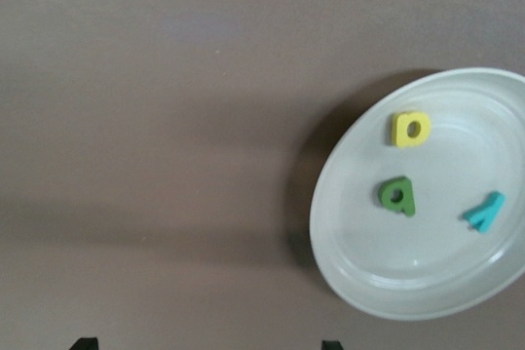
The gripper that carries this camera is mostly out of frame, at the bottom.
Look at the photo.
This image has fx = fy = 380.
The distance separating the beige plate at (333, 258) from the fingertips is 16.2 cm.
